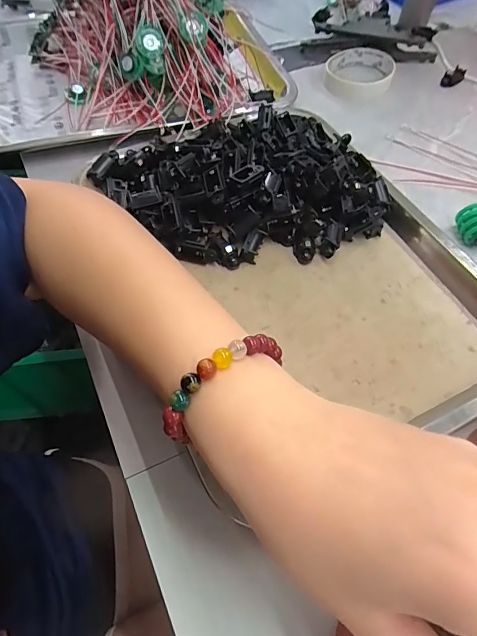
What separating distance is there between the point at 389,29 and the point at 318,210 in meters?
0.33

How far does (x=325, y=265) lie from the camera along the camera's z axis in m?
0.35

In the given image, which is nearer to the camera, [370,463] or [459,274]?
[370,463]

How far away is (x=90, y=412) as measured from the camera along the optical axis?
79.7cm

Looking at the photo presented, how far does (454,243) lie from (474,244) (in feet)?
0.06

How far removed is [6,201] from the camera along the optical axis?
0.736ft

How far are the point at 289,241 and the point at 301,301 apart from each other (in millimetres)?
61

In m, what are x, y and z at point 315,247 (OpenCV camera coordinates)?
(0.064, -0.059, 0.348)

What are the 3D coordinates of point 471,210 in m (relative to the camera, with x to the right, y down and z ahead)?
(0.200, -0.092, 0.356)

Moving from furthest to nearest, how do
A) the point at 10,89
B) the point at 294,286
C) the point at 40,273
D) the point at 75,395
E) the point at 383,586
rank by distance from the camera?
the point at 75,395 → the point at 10,89 → the point at 294,286 → the point at 40,273 → the point at 383,586

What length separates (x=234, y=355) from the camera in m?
0.17

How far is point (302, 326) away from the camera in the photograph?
312 millimetres

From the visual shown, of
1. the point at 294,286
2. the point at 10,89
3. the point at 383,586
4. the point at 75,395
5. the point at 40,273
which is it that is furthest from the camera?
the point at 75,395

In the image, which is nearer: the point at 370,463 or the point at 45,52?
the point at 370,463

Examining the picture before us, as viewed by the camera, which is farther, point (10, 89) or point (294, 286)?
point (10, 89)

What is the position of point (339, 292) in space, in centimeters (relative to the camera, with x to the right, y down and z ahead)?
(8.1, -2.0, 33.0)

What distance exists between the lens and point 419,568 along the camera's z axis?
11.5 cm

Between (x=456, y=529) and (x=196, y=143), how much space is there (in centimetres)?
33.9

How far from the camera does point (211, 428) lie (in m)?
0.15

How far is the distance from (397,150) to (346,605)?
426 mm

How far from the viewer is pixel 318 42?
533 millimetres

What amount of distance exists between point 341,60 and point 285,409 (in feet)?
1.68

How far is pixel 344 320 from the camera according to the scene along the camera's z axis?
31.7 cm
